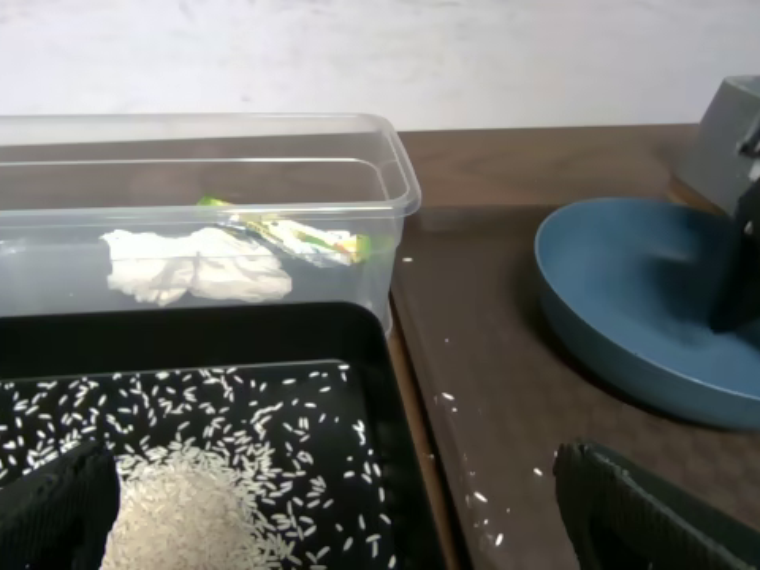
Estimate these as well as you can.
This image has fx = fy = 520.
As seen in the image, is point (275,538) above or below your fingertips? below
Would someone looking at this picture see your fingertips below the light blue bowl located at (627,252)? yes
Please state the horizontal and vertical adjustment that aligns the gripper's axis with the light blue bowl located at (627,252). 9.0 in to the right, 3.2 in down
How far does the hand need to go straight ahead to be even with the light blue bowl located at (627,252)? 11.9 in
